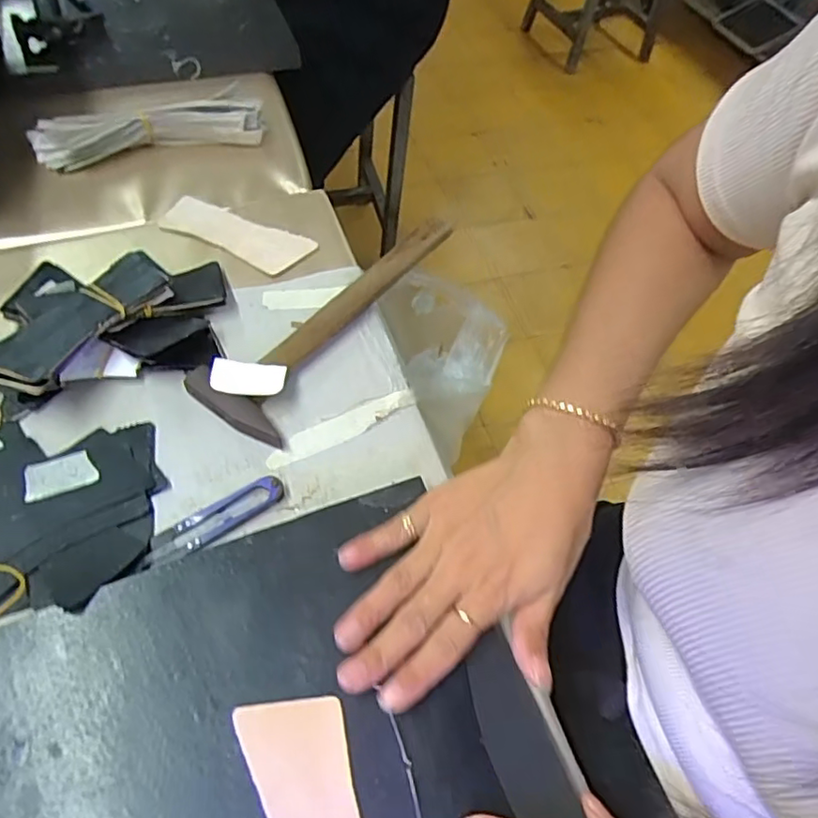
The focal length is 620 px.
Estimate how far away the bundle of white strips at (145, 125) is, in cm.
60.3
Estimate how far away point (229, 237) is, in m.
0.532
